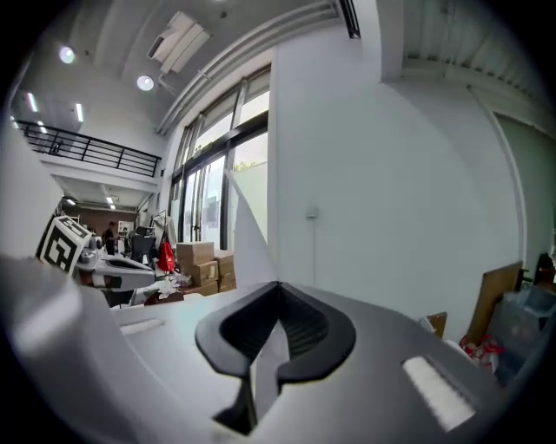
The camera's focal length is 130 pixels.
Looking at this photo, would you say the spot at pixel (193, 119) is nearer to the camera than the spot at pixel (276, 257)?
=> no
If you measured from the camera, would the spot at pixel (202, 166) or the spot at pixel (317, 245) be closer?
=> the spot at pixel (317, 245)
Camera-to-spot at pixel (169, 230) range?
=> 2357 mm
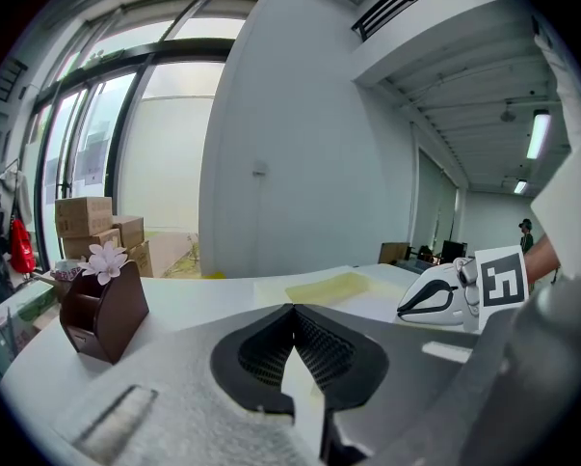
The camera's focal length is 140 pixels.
Looking at this photo, would you say the spot at pixel (170, 266) is nearer to the camera than the spot at pixel (240, 204)?
=> no
If you measured from the camera, would the spot at pixel (367, 237) or the spot at pixel (260, 122) be closer?
=> the spot at pixel (260, 122)
Camera-to-spot at pixel (368, 158) range?
=> 1184 mm
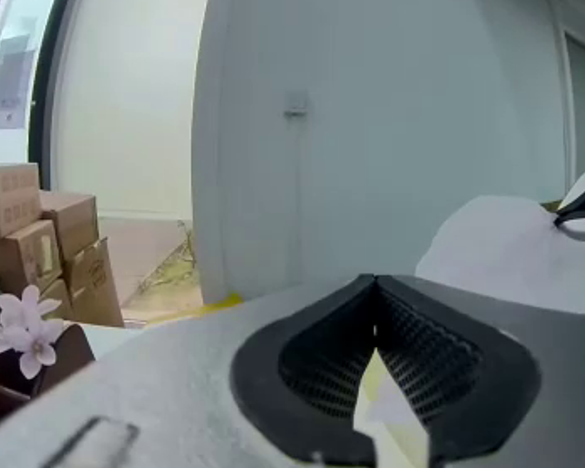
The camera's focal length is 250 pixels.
Looking at this photo, would you say the spot at pixel (388, 76) is nearer to the camera than the spot at pixel (547, 183)?
=> yes
If you measured from the camera, would the spot at pixel (220, 32) or the spot at pixel (141, 245) be closer?
=> the spot at pixel (220, 32)
Camera-to-spot at pixel (463, 12) range?
=> 740 mm
